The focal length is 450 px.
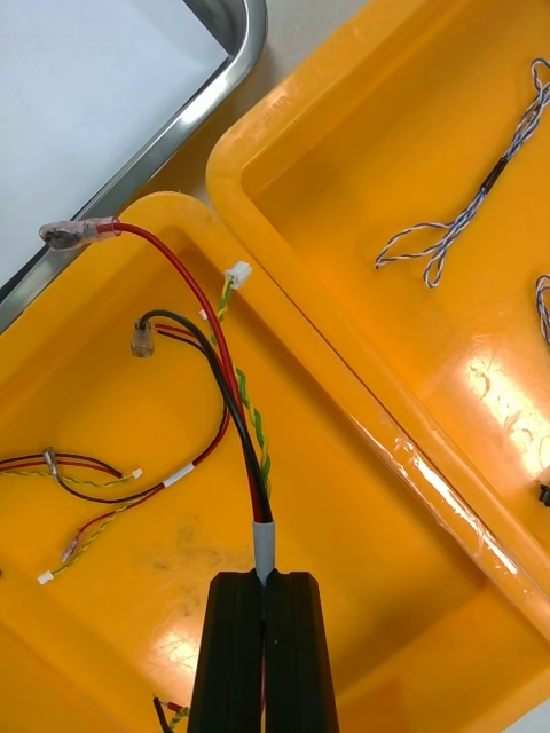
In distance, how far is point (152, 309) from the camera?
10.61 inches

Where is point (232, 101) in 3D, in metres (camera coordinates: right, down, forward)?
(-0.019, -0.148, 0.251)

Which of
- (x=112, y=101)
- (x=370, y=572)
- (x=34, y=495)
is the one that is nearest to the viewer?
(x=112, y=101)

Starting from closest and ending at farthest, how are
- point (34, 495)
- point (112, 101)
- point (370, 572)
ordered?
point (112, 101) → point (34, 495) → point (370, 572)

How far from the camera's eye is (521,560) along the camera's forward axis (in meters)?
0.236

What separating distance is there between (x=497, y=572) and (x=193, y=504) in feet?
0.591

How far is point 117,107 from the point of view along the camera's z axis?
24.8 cm

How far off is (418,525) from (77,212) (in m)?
0.291

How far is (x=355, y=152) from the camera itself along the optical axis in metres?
0.257

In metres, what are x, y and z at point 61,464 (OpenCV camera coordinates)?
(-0.128, 0.062, 0.284)

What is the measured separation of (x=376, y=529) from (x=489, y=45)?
297 millimetres

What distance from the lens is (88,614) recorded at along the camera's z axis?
30.6cm

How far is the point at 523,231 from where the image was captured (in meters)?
0.267

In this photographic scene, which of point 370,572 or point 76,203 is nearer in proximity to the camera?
point 76,203

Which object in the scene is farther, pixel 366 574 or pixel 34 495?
pixel 366 574

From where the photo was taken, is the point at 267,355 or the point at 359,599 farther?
the point at 359,599

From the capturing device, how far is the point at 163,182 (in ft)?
0.849

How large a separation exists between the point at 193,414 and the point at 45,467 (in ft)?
0.330

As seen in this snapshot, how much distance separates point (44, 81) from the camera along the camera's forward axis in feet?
0.799

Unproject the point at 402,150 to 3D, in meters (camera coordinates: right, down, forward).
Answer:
(0.079, -0.124, 0.257)

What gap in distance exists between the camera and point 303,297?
20.8 cm

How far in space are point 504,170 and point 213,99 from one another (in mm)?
170

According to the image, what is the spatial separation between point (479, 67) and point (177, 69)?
0.553ft
